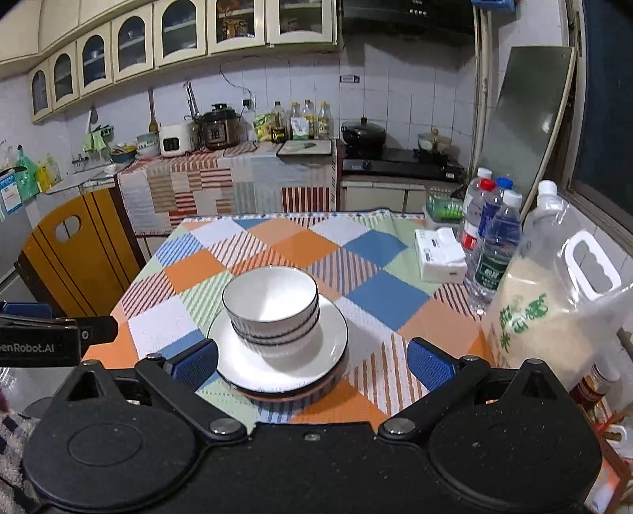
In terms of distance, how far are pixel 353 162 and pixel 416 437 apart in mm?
1586

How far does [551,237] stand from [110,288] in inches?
39.83

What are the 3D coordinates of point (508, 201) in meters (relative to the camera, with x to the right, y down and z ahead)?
(0.307, -0.116, 0.376)

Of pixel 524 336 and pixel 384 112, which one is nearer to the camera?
pixel 524 336

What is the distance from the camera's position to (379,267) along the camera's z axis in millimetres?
621

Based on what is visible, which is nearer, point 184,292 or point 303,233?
point 184,292

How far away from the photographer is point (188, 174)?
1477 millimetres

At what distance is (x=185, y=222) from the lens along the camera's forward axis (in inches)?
33.33

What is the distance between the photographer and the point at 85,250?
2.097 feet

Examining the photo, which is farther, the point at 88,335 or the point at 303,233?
the point at 303,233

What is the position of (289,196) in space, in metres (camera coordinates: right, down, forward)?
(-0.119, -0.423, 1.542)

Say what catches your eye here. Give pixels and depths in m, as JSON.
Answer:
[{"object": "tissue pack", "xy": [439, 257], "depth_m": 0.548}, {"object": "rice jug", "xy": [549, 300], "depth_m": 0.285}]

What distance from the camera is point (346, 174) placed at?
4.956 ft

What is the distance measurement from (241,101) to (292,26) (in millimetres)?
611

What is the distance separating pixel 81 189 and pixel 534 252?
232.5cm

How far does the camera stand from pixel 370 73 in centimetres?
147.4

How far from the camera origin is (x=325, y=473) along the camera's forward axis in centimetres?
4.6

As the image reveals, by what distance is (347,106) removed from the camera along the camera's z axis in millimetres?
1610
